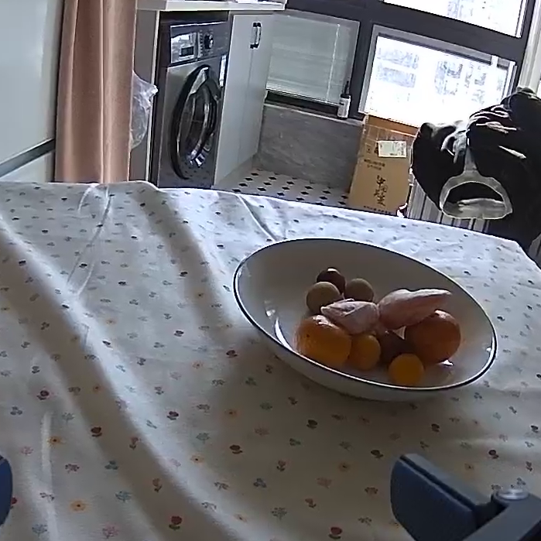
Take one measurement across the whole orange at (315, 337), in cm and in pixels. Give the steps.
Real span ≈ 3.9 cm
Endpoints: (298, 328), (349, 354)
Span in pixels = √((349 − 298)² + (354 − 328)²) = 57 px
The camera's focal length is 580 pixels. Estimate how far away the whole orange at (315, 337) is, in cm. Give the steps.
Depth = focal length × real span ÷ span in pixels = 580 × 3.9 ÷ 57 = 39.7 cm
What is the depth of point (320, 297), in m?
0.454
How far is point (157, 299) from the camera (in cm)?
46.7
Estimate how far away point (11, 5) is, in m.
0.993
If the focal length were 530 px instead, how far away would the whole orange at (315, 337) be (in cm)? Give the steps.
Depth = focal length × real span ÷ span in pixels = 530 × 3.9 ÷ 57 = 36.3 cm
